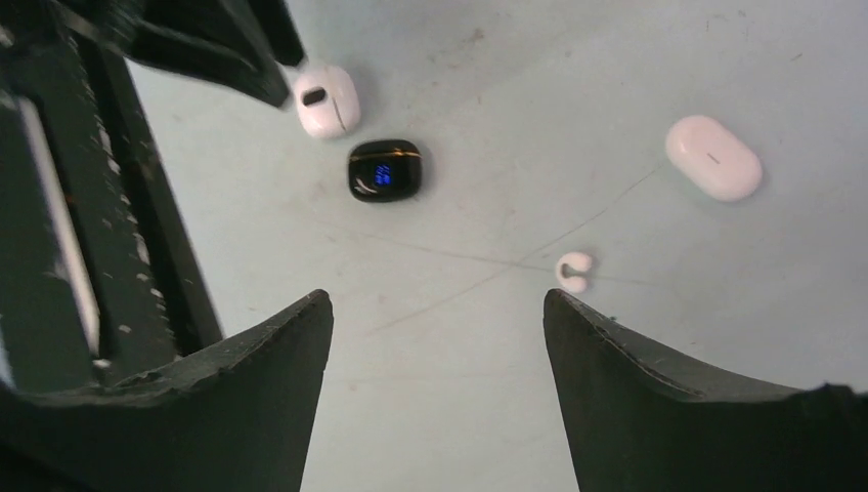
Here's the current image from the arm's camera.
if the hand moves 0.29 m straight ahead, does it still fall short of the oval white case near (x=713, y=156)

No.

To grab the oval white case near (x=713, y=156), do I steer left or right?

Right.

